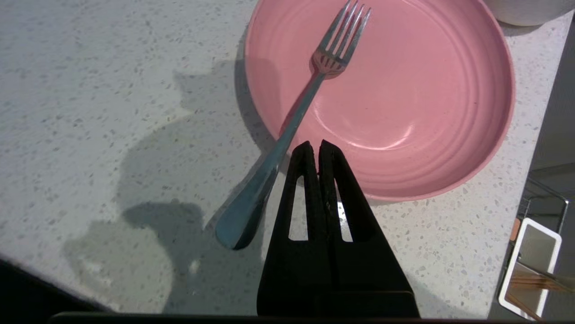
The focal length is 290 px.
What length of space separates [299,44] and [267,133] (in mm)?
70

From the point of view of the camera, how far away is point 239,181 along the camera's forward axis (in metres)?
0.20

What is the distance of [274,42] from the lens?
20.9 cm

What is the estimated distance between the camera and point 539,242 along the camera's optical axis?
1.668ft

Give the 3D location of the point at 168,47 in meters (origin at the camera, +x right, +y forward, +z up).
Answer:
(-0.087, 0.215, 0.089)

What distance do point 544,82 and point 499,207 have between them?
12.0 cm

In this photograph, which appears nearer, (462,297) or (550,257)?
(462,297)

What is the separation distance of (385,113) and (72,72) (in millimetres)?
223

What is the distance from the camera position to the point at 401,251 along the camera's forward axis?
20.7cm

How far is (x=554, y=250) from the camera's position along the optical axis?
504 mm

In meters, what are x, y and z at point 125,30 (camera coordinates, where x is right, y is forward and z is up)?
(-0.117, 0.213, 0.100)

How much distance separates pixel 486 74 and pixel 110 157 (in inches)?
10.95

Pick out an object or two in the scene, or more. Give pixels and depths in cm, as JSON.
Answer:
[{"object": "counter", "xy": [90, 90], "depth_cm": 20.1}, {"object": "pink plate", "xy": [404, 103], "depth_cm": 21.7}, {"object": "fork", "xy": [292, 125], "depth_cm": 18.3}]

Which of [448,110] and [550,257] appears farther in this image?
[550,257]

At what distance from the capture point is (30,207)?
182mm

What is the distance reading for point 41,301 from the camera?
0.575 feet

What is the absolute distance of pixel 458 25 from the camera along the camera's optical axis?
0.22 m
